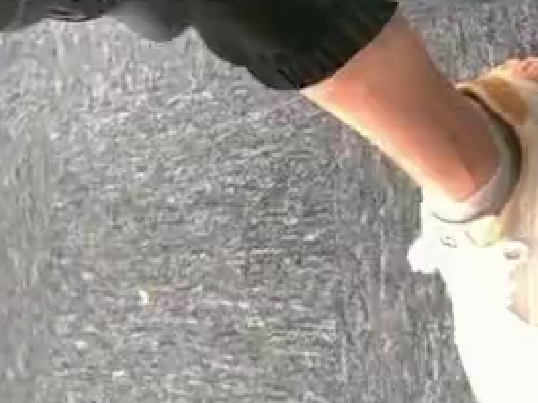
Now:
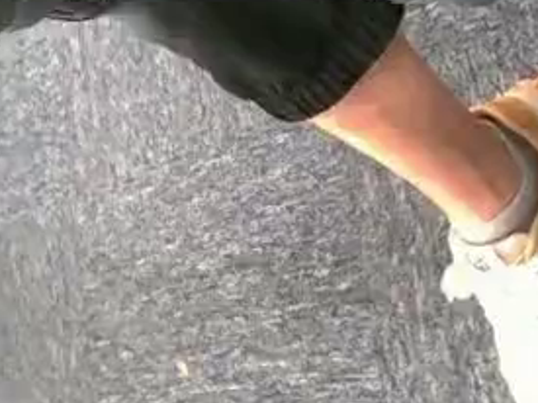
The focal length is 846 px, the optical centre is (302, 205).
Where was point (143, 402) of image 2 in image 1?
[101, 324]
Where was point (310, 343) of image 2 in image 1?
[271, 288]
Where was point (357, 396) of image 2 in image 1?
[312, 344]
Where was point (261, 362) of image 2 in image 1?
[221, 301]
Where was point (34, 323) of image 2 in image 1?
out of view
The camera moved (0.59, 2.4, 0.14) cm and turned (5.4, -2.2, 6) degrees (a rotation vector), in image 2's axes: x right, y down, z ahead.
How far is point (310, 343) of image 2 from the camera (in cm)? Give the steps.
Match in image 1: (271, 288)
Lens distortion: small
Without the rotation = (271, 288) rotated by (-5.4, 2.2, -6) degrees = (316, 370)
Shift in y = 370 - 343 = 27 px
Pixels from centre = 370 - 205 = 165 px
Depth = (focal length * move down - pixels from centre * move ahead) / shift = (846 * 2.4 - 165 * 0.14) / 27 = (2030.4 - 23.1) / 27 = 2007.3 / 27 = 74.3 cm
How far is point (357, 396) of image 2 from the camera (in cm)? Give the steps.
Match in image 1: (312, 344)
Lens distortion: small
Without the rotation = (312, 344) rotated by (-5.4, 2.2, -6) degrees = (364, 424)
Shift in y = 424 - 396 = 28 px
Pixels from centre = 424 - 205 = 219 px
Depth = (focal length * move down - pixels from centre * move ahead) / shift = (846 * 2.4 - 219 * 0.14) / 28 = (2030.4 - 30.66) / 28 = 1999.74 / 28 = 71.4 cm
